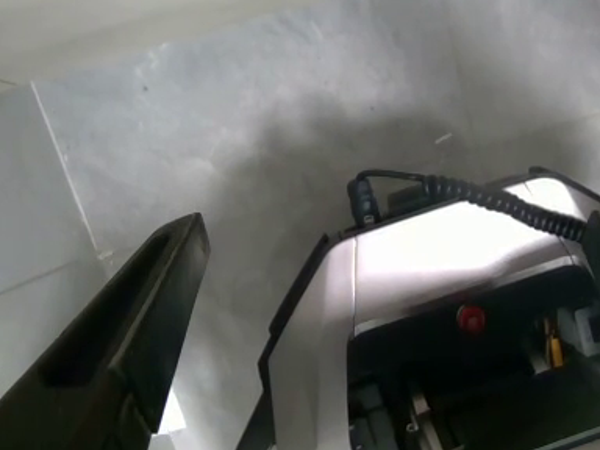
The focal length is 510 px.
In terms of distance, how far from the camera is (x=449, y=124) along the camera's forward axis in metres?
0.706

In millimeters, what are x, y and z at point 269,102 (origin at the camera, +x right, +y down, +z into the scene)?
(-38, -166, 710)

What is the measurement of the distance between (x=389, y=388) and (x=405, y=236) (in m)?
0.158

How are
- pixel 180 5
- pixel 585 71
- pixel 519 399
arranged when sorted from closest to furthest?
pixel 519 399 → pixel 180 5 → pixel 585 71

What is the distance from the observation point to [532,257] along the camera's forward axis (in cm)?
48.2

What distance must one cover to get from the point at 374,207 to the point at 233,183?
27.2 cm

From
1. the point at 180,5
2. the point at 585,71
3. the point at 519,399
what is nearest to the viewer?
the point at 519,399

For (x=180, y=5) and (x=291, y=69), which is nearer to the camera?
(x=180, y=5)

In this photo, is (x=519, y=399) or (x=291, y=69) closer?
(x=519, y=399)

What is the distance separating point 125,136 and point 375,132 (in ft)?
1.119

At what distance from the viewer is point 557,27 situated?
2.236 feet

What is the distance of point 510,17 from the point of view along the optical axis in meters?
0.683

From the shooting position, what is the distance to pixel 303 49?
2.293 feet

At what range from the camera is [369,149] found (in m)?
0.715

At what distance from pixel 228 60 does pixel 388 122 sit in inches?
9.08

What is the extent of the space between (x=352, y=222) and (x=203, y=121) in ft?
0.812

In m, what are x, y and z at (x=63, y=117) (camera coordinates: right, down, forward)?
(-0.312, -0.142, 0.720)

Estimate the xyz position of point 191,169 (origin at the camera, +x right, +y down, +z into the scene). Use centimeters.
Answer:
(-14.6, -7.5, 72.7)

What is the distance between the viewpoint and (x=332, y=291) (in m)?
0.499

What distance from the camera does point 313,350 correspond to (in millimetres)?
509

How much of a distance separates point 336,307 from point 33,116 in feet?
1.569

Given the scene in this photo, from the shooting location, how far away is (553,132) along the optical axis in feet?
2.292
